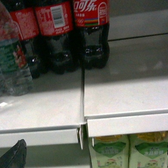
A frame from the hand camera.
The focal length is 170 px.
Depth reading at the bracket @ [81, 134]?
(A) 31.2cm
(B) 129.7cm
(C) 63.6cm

A

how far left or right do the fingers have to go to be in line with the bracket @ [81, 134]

0.7cm left

